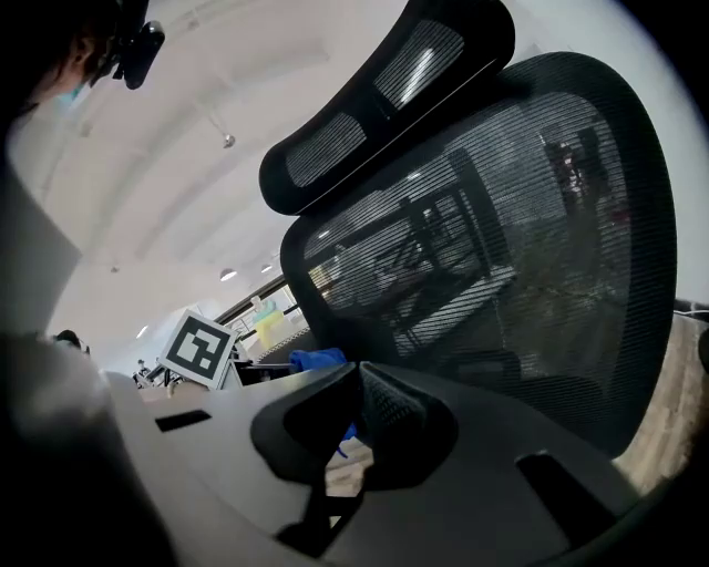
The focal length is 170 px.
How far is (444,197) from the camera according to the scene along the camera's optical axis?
0.142m

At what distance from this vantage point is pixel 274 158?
211mm

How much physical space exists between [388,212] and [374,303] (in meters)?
0.119

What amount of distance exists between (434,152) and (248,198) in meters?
4.857

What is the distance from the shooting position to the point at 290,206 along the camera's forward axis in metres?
0.229

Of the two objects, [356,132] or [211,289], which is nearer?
[356,132]

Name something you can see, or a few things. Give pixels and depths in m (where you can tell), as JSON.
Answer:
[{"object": "headrest", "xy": [388, 90]}, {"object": "blue cloth", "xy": [316, 360], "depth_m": 0.216}]

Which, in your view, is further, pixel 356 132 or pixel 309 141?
pixel 309 141

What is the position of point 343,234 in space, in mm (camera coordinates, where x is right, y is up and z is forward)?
(-21, 65, 222)

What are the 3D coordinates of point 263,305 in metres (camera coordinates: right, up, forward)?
(-0.330, -0.078, 0.529)

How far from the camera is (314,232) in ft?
0.822

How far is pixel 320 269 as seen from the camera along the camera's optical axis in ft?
0.866

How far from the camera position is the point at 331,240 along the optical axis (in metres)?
0.236

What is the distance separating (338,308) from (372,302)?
66 millimetres

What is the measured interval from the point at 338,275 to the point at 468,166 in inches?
8.11

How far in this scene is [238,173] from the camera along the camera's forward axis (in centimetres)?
270.0

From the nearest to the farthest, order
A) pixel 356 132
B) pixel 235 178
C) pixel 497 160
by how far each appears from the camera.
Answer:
pixel 497 160
pixel 356 132
pixel 235 178

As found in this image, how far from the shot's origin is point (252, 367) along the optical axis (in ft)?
0.539
